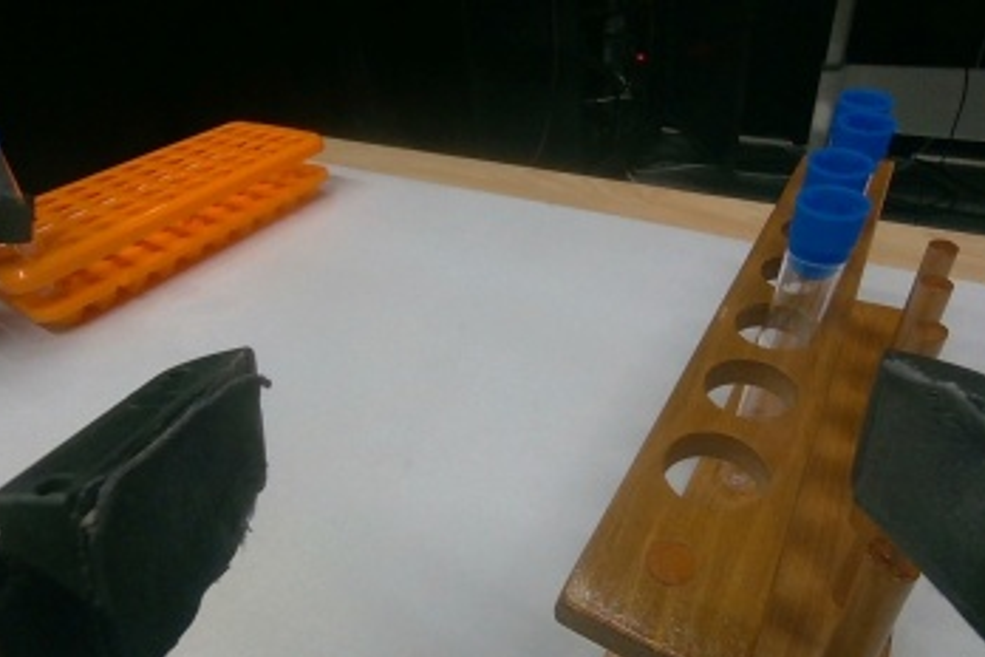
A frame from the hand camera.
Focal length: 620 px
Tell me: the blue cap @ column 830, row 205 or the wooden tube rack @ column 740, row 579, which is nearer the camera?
The wooden tube rack is nearer the lens.
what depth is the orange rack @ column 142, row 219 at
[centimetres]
I'd say 40.0 cm.
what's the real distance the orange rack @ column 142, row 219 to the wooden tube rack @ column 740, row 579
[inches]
Around 16.4 in, point to point.
